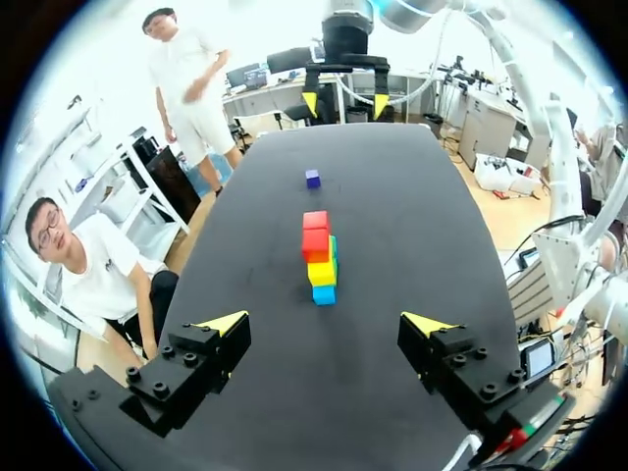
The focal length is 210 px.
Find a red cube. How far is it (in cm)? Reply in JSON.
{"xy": [315, 247], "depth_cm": 24.3}
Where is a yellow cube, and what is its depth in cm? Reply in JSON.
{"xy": [321, 274], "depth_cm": 25.6}
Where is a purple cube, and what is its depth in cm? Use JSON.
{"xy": [312, 177], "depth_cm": 47.2}
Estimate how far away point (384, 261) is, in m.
0.348
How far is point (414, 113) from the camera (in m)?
2.453
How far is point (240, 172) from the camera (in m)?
0.595
